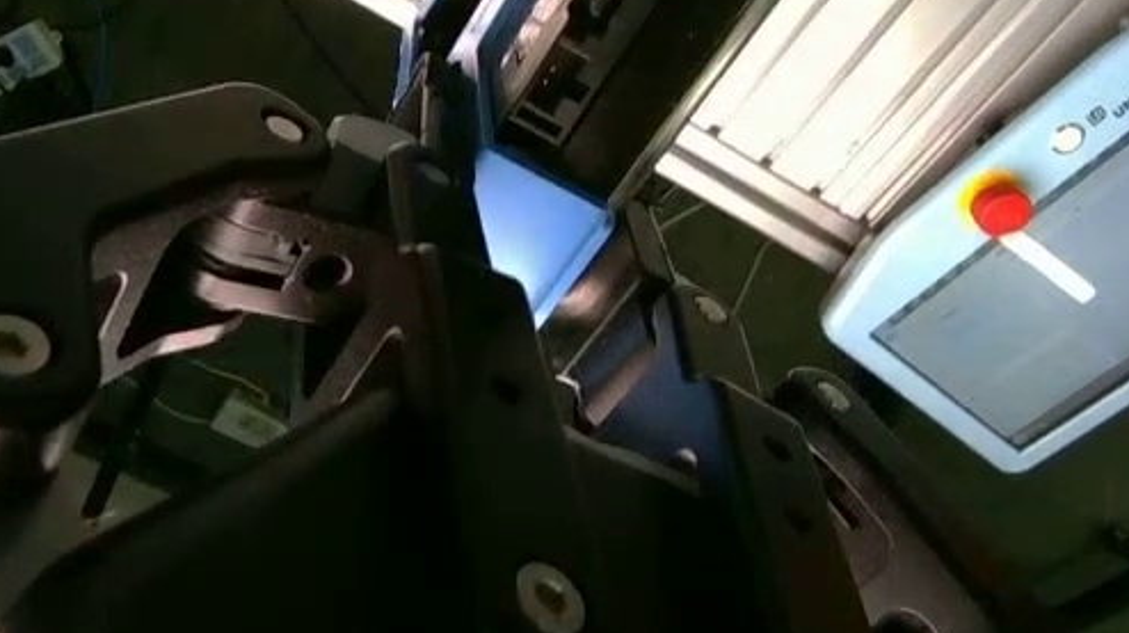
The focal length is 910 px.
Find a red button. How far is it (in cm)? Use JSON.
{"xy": [1002, 211], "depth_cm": 49.3}
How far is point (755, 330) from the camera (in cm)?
168.2
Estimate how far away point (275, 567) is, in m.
0.064
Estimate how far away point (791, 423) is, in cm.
10.1
